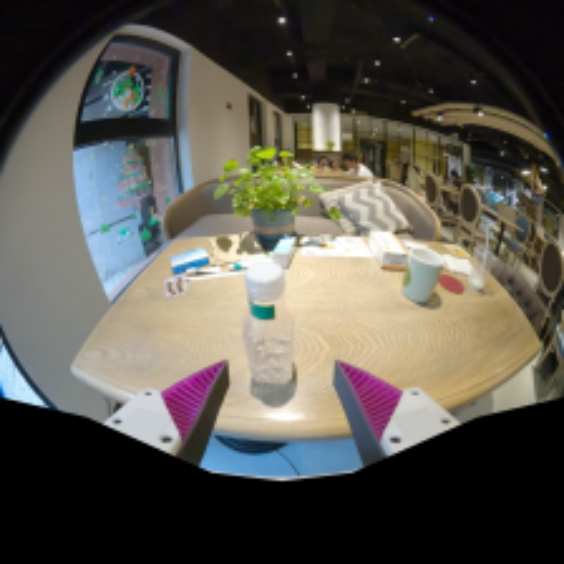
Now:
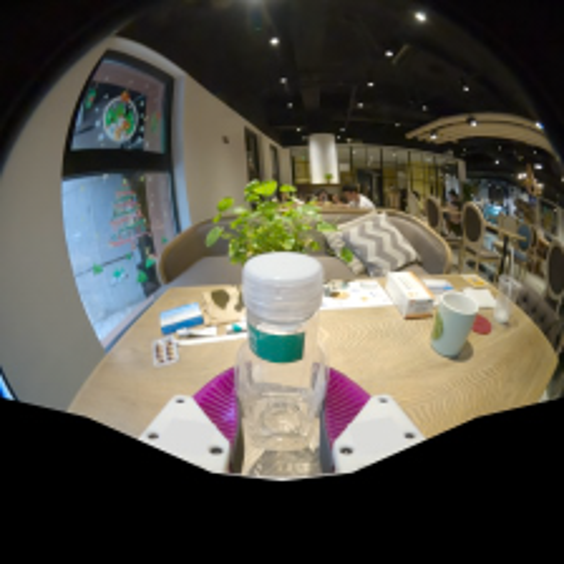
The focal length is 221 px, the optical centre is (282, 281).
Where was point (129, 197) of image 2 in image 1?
[135, 161]
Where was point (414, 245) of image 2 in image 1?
[406, 215]
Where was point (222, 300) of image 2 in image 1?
[226, 246]
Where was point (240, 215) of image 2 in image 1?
[243, 175]
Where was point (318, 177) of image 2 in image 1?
[320, 144]
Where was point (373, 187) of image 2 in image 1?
[376, 158]
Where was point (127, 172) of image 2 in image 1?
[133, 139]
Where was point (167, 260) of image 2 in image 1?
[171, 217]
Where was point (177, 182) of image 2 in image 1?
[181, 146]
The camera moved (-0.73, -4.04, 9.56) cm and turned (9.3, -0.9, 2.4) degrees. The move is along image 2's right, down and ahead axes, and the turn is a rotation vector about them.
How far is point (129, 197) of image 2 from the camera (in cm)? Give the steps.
Match in image 1: (135, 161)
Lens distortion: too large to triangulate
Estimated depth: about 109.4 cm
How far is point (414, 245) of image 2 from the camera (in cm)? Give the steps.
Match in image 1: (406, 215)
Lens distortion: too large to triangulate
Estimated depth: about 129.2 cm
